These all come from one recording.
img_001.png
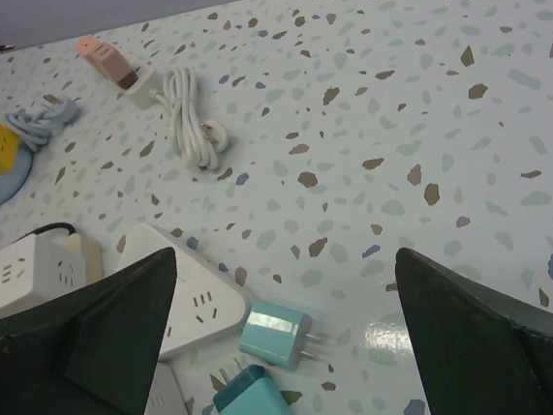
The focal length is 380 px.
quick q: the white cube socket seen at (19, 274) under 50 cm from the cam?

Yes.

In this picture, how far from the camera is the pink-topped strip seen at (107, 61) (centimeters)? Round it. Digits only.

46

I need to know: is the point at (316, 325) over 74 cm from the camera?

No.

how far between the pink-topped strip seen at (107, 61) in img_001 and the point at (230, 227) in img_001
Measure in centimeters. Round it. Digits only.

26

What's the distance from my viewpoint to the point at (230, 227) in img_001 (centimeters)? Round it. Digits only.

37

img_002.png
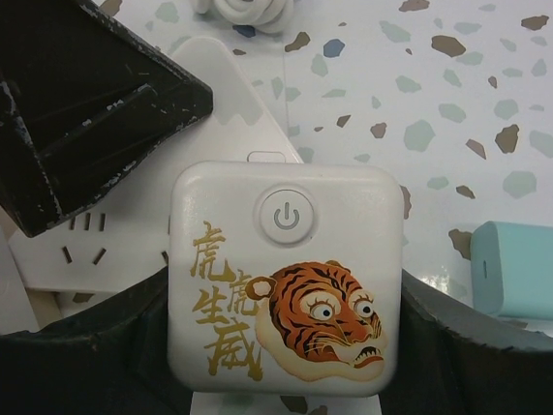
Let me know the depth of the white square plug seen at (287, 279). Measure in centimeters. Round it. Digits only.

9

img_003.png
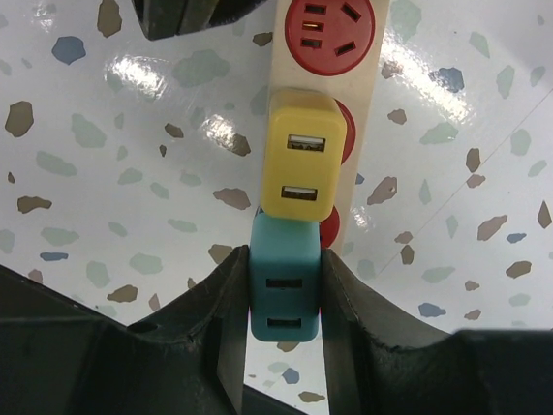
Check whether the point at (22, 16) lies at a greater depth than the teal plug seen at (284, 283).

Yes.

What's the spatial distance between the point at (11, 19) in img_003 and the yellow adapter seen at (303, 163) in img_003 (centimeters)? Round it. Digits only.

16

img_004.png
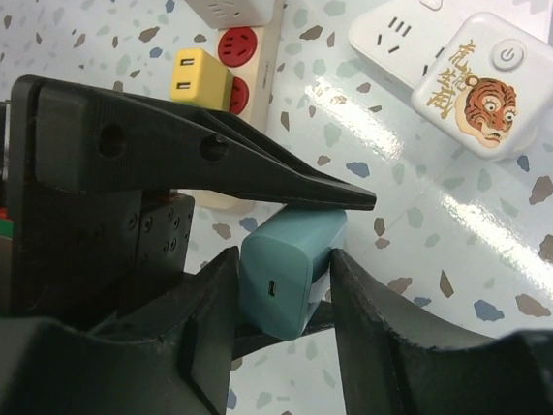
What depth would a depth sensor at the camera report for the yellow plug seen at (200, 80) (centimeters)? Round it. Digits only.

28

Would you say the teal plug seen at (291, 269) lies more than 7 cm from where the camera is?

Yes.

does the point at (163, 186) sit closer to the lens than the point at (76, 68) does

Yes.

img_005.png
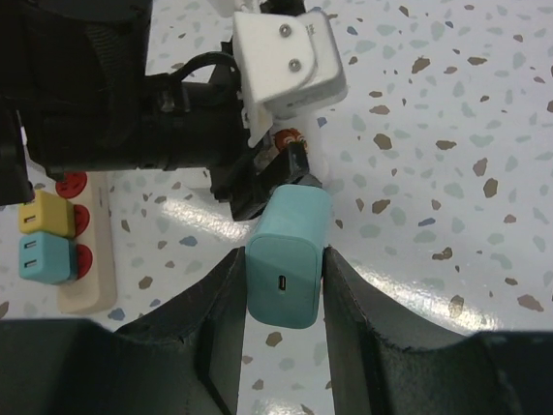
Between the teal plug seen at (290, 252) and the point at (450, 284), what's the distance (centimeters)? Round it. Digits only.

26

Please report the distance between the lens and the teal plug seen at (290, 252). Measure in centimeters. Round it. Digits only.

13

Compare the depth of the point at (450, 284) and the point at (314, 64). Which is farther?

point at (450, 284)

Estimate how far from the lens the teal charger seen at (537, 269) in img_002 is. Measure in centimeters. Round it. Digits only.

15

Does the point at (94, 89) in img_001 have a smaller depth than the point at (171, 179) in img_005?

No.

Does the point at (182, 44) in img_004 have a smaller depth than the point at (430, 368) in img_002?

No.

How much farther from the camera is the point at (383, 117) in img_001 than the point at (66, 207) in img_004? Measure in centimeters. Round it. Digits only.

27

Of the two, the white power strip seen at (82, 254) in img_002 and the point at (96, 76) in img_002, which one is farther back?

white power strip seen at (82, 254) in img_002

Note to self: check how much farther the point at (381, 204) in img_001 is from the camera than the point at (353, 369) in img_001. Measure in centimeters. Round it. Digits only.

5

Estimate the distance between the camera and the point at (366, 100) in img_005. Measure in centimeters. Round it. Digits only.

41

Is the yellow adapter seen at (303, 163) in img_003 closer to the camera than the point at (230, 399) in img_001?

Yes.

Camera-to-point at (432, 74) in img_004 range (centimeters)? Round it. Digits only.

19

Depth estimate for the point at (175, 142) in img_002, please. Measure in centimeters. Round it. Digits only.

16

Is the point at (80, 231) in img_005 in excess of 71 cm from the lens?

No.

